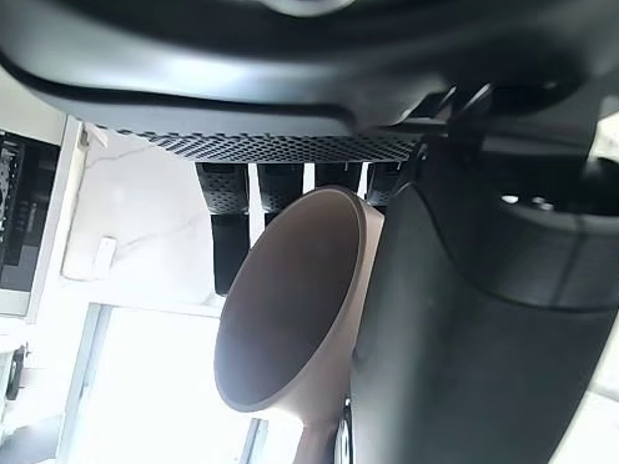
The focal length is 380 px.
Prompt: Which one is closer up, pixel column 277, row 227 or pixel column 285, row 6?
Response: Pixel column 285, row 6.

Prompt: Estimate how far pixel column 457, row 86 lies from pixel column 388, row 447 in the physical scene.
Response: About 61mm.

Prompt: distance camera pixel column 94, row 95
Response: About 57mm.

